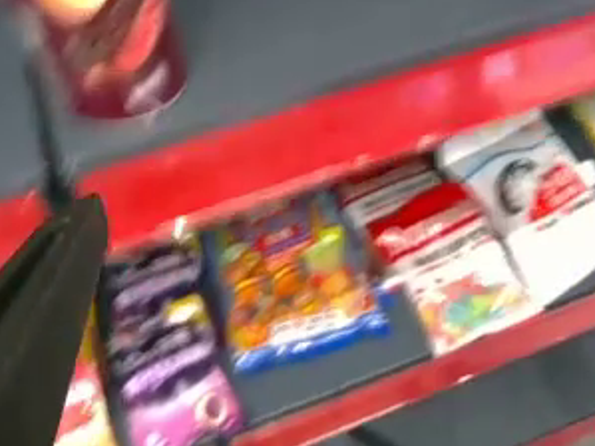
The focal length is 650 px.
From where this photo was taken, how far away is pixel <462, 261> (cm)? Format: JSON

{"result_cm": 68.8}

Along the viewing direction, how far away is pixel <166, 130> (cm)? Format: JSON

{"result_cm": 30.5}

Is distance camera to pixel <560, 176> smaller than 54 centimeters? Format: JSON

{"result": false}

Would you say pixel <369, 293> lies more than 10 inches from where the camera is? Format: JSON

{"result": true}

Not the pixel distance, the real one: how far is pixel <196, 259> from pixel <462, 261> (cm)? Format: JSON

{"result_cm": 29.1}

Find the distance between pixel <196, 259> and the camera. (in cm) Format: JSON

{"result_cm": 72.5}

